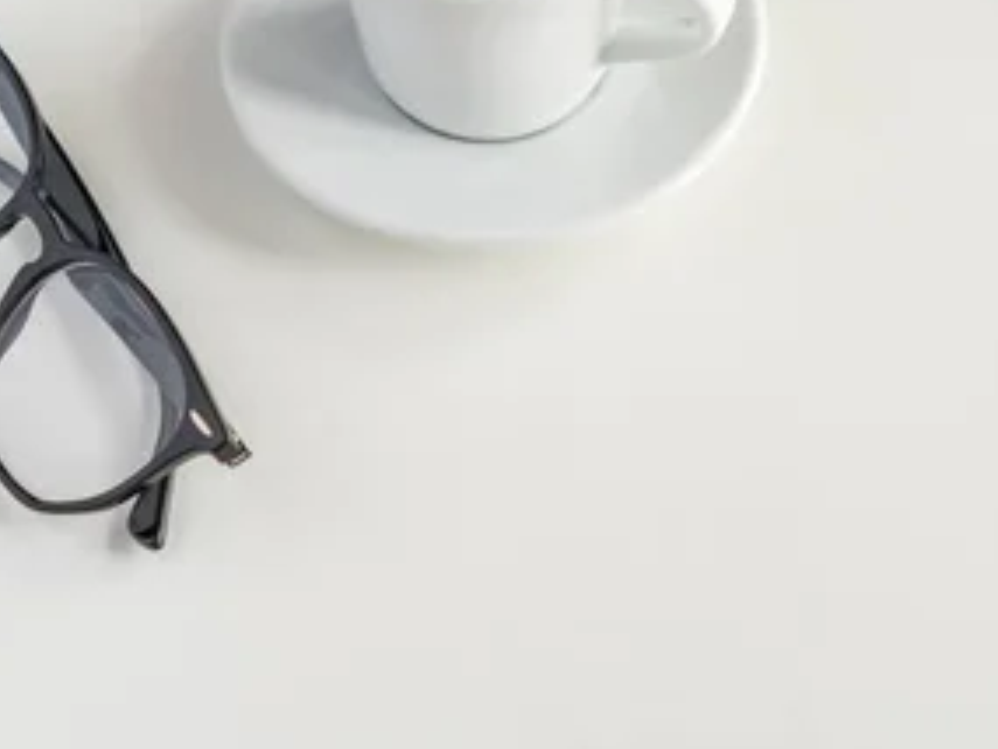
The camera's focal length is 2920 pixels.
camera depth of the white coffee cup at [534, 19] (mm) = 625
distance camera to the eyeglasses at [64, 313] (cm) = 65
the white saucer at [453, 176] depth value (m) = 0.65
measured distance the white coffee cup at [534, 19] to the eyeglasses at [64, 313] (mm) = 126
